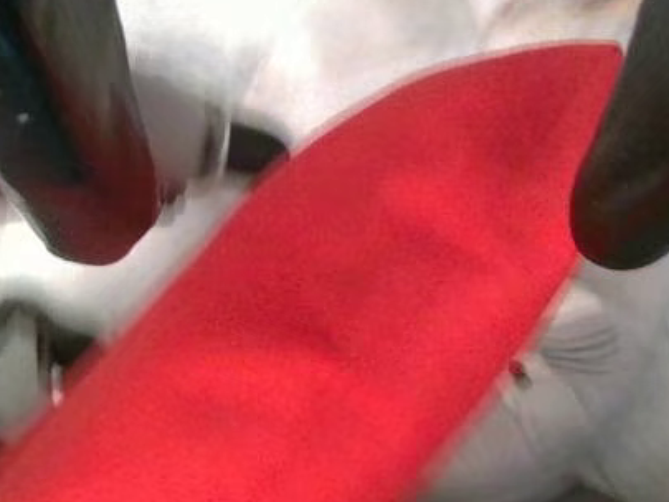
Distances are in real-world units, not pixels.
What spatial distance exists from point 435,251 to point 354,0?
0.59 metres

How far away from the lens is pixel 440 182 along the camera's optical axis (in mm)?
153

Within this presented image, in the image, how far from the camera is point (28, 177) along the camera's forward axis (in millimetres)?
70

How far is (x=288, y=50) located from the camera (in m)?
0.68

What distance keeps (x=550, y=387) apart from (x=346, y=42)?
40.1 cm

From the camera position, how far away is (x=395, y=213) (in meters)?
0.15

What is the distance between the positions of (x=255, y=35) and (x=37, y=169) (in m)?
0.65

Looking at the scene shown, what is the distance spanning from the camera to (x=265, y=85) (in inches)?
26.87

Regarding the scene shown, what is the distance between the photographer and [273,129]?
0.69 meters

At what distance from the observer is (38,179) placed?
7.1 centimetres

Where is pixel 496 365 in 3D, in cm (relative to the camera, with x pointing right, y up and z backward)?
(3.9, -2.8, -16.0)

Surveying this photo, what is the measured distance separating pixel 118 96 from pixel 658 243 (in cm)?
7.5

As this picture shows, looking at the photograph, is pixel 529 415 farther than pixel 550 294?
Yes

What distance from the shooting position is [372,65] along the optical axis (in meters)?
0.69

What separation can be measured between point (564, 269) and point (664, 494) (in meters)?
0.84

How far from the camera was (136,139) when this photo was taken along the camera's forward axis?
8.7 centimetres

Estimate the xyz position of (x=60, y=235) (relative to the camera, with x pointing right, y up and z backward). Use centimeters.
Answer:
(-3.6, 0.2, -8.5)

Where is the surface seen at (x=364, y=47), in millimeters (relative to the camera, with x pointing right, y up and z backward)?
(31, 215, -686)

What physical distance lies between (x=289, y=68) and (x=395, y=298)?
1.866ft
